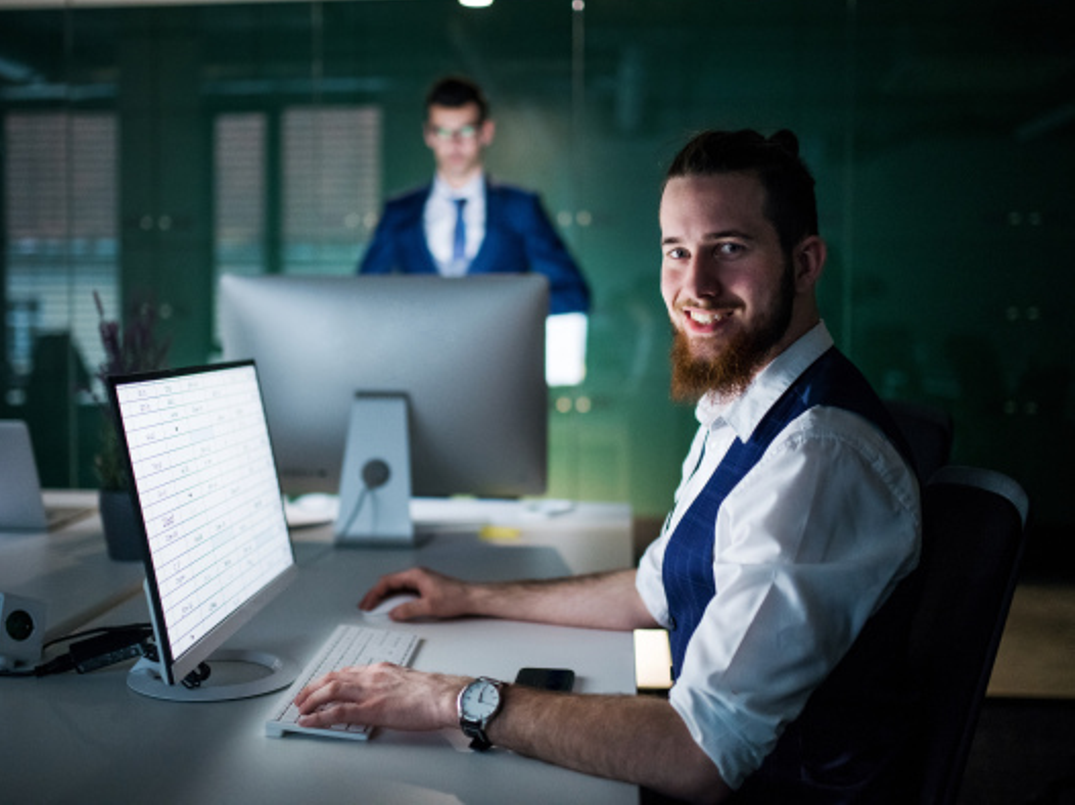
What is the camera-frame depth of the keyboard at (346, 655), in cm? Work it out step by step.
Edge pixels: (266, 735), (421, 637)
Physical span across the view ≈ 25.0 cm
Apparent span = sqrt((421 - 266)^2 + (735 - 637)^2) = 183 px
Focal length ≈ 1030 px
Depth = focal length * physical span / apparent span = 1030 * 25.0 / 183 = 140.7 cm
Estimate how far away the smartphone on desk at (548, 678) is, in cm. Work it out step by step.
Edge pixels: (515, 676), (575, 682)
Physical span across the view ≈ 7.6 cm
Apparent span = sqrt((575 - 515)^2 + (682 - 676)^2) = 60 px
Depth = focal length * physical span / apparent span = 1030 * 7.6 / 60 = 130.5 cm
